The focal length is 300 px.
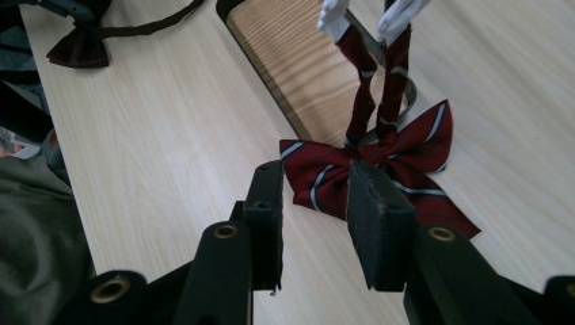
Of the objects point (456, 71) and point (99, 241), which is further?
point (99, 241)

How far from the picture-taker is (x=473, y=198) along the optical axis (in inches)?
9.02

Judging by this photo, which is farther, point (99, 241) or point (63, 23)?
point (63, 23)

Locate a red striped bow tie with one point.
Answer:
(408, 155)

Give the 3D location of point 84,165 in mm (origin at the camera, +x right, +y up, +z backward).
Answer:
(-213, -4, -309)

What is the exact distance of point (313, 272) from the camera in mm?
239

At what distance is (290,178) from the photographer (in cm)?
23.3

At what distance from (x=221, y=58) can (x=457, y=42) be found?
0.734 ft

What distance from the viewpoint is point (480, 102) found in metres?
0.244

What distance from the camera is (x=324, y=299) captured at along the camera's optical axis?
23.3cm

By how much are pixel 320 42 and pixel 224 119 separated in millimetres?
117

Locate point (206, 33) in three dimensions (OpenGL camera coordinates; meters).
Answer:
(-0.087, 0.140, -0.317)

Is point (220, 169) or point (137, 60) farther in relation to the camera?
point (137, 60)

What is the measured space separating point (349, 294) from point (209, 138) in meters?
0.186

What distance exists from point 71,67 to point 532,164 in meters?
0.453

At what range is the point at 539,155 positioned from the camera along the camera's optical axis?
227 mm

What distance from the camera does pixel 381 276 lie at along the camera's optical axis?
74 mm

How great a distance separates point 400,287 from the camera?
0.075 metres
